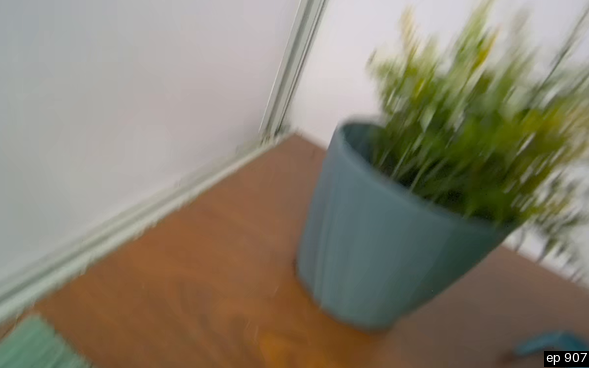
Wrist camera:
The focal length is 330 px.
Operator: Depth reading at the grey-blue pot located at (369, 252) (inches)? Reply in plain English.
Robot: Roughly 9.3 inches.
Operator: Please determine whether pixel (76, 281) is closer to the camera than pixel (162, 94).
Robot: Yes.
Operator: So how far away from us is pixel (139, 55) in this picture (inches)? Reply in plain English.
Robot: Roughly 10.6 inches from the viewpoint.
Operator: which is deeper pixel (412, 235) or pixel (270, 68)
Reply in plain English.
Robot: Pixel (270, 68).
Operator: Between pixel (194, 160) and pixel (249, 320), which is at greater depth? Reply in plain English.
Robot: I'd go with pixel (194, 160).
